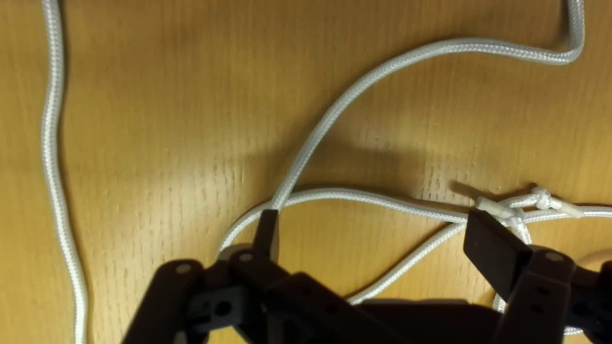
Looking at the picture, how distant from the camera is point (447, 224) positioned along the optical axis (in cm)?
20.3

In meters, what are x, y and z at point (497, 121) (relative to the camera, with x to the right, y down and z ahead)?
(0.103, -0.028, 0.190)

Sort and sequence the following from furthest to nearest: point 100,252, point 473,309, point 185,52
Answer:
point 100,252 → point 185,52 → point 473,309

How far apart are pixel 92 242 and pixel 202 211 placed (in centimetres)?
6.4

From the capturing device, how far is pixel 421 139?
0.19 meters

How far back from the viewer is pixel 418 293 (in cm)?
21.2

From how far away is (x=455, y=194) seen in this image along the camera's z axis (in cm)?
19.8

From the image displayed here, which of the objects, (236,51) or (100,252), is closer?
(236,51)

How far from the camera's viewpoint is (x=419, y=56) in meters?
0.18

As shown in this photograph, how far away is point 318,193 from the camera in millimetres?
192

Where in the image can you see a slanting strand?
(406,263)

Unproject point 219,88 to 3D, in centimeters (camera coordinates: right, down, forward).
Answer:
(-4.6, -4.4, 18.1)

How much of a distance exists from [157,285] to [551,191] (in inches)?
8.22

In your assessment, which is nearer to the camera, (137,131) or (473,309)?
(473,309)

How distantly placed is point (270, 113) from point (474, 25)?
113mm

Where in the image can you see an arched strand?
(334, 193)

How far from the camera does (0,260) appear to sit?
19.7 centimetres

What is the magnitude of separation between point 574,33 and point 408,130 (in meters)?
0.10

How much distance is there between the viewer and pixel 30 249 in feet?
0.64
